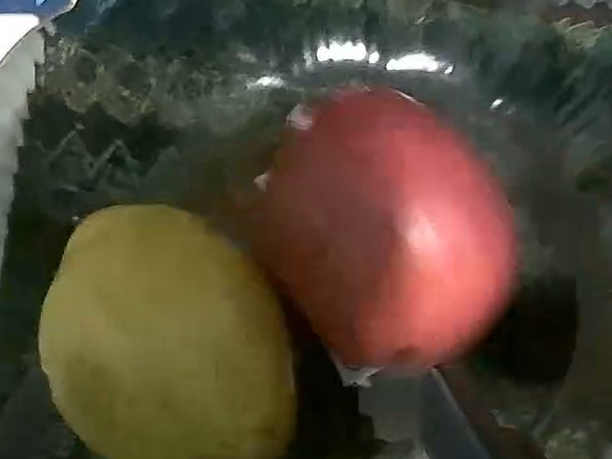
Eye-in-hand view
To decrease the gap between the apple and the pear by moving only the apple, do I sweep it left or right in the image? left
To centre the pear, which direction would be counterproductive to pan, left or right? right
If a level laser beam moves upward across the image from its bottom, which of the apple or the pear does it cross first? the pear
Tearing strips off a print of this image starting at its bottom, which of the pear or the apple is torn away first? the pear
